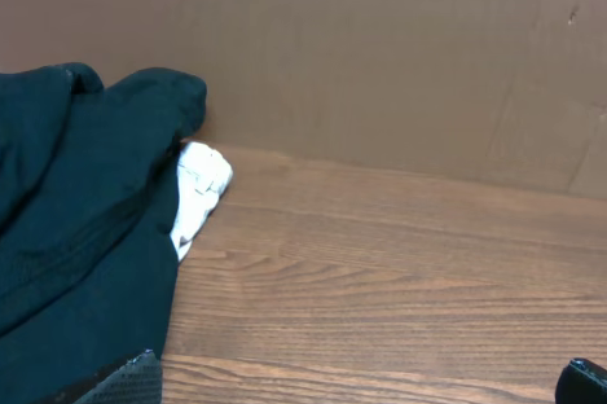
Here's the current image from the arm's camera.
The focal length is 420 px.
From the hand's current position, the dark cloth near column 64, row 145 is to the left.
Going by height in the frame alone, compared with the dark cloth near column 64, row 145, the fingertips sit lower.
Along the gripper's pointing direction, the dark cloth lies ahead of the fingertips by 258 mm.
